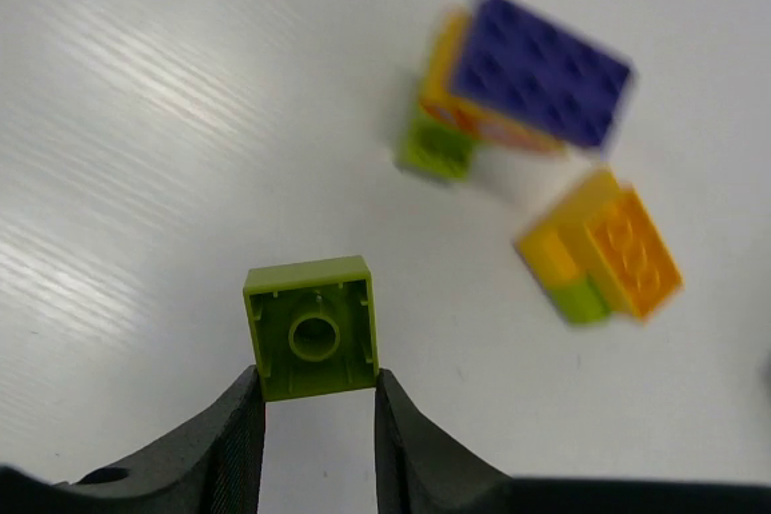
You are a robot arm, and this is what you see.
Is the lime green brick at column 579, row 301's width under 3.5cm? Yes.
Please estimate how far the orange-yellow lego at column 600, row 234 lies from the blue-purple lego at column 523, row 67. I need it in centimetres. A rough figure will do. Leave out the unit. 11
